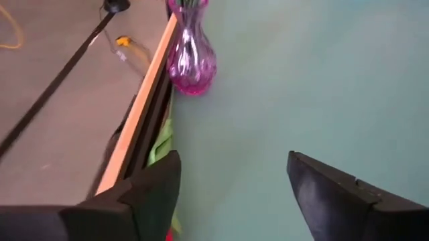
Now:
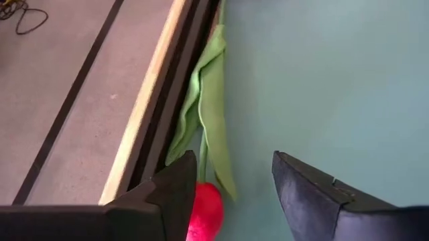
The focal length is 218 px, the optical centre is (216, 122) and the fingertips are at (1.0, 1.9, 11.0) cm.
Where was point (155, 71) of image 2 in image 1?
[125, 150]
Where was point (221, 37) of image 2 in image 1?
[170, 126]
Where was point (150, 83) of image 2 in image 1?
[122, 158]
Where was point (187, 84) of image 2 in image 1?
[146, 160]
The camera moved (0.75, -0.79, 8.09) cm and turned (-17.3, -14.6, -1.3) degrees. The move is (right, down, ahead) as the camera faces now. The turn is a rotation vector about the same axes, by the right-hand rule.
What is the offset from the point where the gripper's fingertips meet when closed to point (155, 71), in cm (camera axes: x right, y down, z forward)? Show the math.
Same point in image 1: (125, 150)
Lens distortion: small
With the camera's turn undone = (125, 150) rotated by (17.3, 14.6, 1.3) degrees = (185, 82)
Disparity in x = 185 - 155 = 30 px
Pixels from centre = 185 - 216 = -31 px
Depth = (focal length * move right - pixels from centre * move ahead) / disparity = (218 * 0.75 - (-31) * 8.09) / 30 = (163.5 - (-250.79)) / 30 = 414.29 / 30 = 13.8 cm
Right of the camera = (x - centre x) * depth / focal length = (155 - 216) * 13.8 / 218 = -3.9 cm
Down from the camera = (y - centre y) * depth / focal length = (71 - 122) * 13.8 / 218 = -3.2 cm
Offset = (right, down, depth) - fingertips = (-3.9, -3.2, 13.8) - (1.0, 1.9, 11.0) = (-4.9, -5.1, 2.8) cm
Would the fingertips close on that exact spot? no
